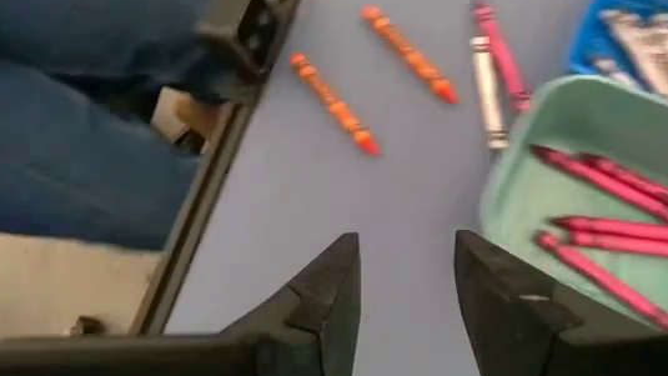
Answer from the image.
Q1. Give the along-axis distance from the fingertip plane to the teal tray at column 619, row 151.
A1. Close to 0.13 meters.

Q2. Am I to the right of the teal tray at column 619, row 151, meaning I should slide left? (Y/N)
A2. N

